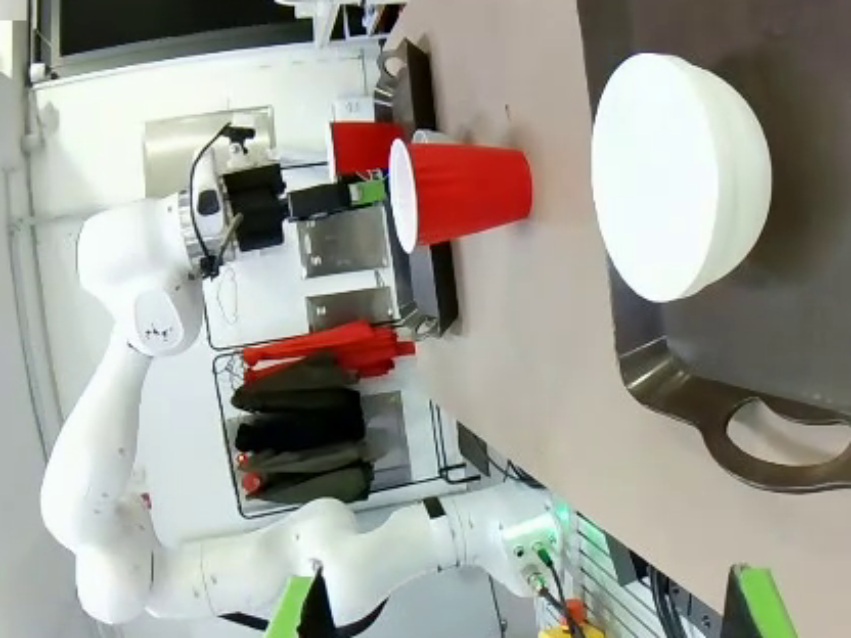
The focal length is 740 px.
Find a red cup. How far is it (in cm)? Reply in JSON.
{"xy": [453, 191], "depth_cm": 58.3}
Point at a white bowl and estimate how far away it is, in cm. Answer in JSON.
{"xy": [680, 150], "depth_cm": 29.8}
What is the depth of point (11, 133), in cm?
316.5
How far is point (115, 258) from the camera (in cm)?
68.8
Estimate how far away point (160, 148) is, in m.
3.740
